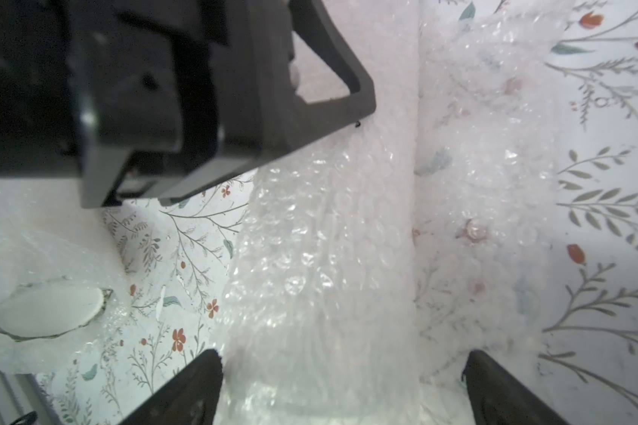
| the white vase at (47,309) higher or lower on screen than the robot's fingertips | higher |
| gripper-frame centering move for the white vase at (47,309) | left: 28.2 centimetres, down: 8.8 centimetres |
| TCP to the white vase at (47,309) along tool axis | 11.4 centimetres |
